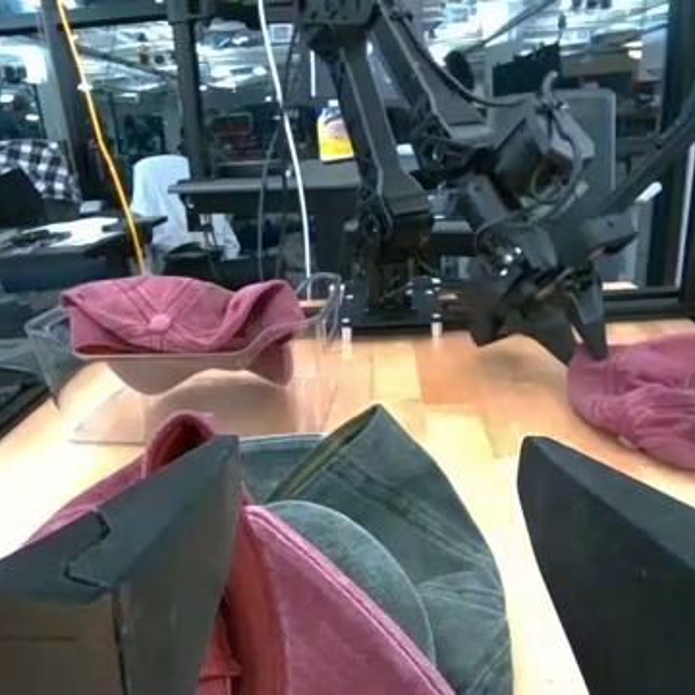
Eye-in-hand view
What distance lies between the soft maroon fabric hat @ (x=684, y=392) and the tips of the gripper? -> approx 43.5cm
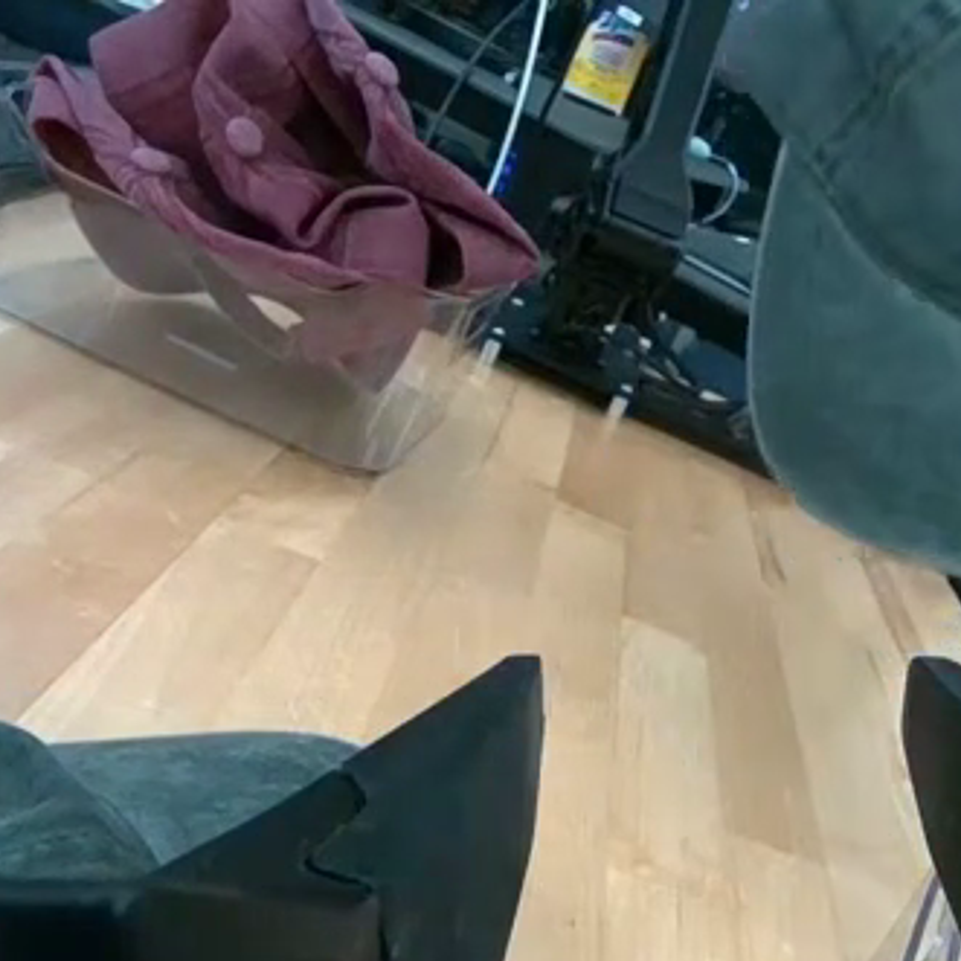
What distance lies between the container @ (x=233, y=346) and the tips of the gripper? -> approx 43.3cm
